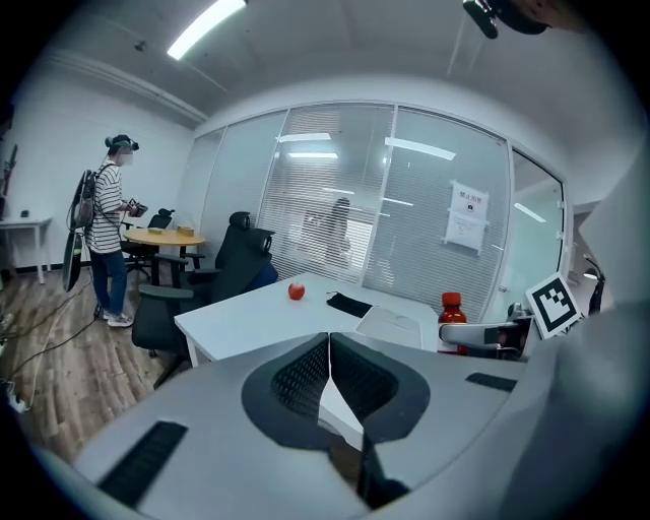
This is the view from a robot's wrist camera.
* **pixel (408, 178) vs the bottle at pixel (451, 315) nearer camera:** the bottle at pixel (451, 315)
* **distance camera to pixel (457, 341):** 146 millimeters
* **pixel (222, 304) z distance from camera:** 477 millimeters
* **pixel (267, 167) observed depth:** 1301 millimeters
* **pixel (327, 390) vs pixel (432, 144) nearer camera:** pixel (327, 390)
* **pixel (418, 206) camera distance:** 990 millimeters
